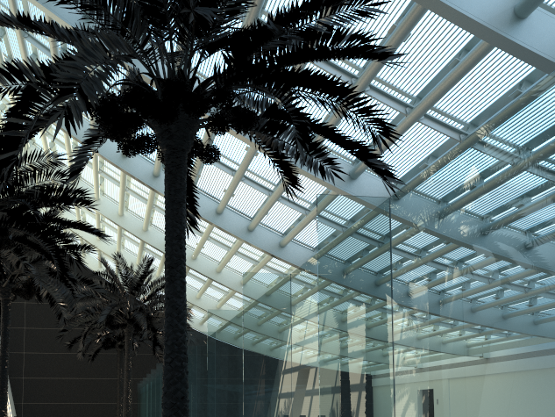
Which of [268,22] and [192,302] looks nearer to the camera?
[268,22]

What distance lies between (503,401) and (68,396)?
1393 inches

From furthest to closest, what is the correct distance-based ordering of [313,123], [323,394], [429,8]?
1. [429,8]
2. [313,123]
3. [323,394]

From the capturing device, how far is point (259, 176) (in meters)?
18.0

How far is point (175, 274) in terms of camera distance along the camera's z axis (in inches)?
323

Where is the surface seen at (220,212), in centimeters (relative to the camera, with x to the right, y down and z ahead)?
(-151, 11, 2038)

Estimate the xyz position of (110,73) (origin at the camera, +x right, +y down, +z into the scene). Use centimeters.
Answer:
(-148, -117, 694)

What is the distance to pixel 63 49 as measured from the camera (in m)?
17.7

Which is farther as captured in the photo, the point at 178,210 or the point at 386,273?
the point at 178,210

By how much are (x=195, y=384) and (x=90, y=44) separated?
7376mm

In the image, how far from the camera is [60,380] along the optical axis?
1426 inches

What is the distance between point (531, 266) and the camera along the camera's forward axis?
3455mm

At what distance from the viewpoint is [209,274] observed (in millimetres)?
26316

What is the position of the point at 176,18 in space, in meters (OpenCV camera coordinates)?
(-1.03, -1.88, 8.09)

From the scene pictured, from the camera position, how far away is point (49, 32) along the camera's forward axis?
330 inches

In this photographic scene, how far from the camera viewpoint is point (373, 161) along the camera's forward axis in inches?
354

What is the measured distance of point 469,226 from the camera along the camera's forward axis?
408 cm

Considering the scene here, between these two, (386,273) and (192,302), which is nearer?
(386,273)

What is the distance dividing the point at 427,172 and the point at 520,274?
4.13ft

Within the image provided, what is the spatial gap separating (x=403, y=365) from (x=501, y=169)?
155cm

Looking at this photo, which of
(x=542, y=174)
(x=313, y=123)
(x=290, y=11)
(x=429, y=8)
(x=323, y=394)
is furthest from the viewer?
(x=429, y=8)

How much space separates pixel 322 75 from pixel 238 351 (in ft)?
12.8

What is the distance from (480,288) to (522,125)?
0.82 m
